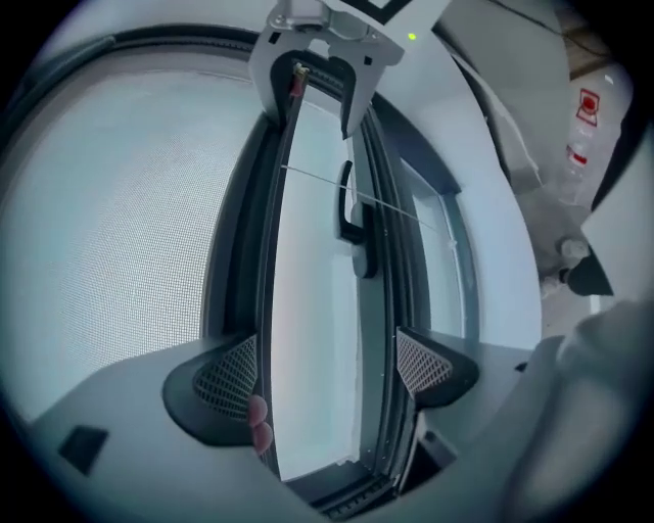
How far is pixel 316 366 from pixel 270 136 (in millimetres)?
258

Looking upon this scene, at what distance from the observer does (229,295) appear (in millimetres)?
81

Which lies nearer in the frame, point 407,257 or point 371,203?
point 407,257

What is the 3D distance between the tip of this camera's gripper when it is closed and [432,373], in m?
0.07

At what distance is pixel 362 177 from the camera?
0.849 feet

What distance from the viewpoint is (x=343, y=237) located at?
0.20m

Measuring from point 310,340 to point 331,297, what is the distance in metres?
0.06

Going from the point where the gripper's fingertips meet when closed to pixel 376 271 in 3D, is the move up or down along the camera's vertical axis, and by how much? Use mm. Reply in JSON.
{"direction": "up", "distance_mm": 37}

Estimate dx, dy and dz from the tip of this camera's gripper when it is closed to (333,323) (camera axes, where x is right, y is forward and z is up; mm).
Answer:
(0, 90, -33)

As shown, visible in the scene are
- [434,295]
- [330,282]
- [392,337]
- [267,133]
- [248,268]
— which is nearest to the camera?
[248,268]

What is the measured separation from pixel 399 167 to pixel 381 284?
235 mm

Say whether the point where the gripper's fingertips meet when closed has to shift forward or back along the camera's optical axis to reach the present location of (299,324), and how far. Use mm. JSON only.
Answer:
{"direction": "forward", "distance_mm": 67}

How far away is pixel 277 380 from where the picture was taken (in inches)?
5.72

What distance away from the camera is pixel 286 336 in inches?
6.49

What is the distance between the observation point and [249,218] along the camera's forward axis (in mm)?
97

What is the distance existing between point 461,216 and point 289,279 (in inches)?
35.45

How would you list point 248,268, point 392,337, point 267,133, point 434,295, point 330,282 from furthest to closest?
point 434,295, point 330,282, point 392,337, point 267,133, point 248,268

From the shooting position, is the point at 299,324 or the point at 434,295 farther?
the point at 434,295

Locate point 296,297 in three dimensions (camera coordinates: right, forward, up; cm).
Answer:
(-3.8, 18.3, -4.7)

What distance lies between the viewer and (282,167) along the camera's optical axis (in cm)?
10.9

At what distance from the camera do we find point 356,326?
216mm

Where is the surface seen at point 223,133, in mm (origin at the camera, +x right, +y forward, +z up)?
(-161, 170, 195)

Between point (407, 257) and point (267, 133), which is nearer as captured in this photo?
point (267, 133)

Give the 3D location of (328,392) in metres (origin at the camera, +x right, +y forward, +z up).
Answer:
(0.001, 0.171, -0.181)

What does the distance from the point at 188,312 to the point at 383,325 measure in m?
0.22

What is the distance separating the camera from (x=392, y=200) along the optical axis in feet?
0.72

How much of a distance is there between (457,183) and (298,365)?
3.246 feet
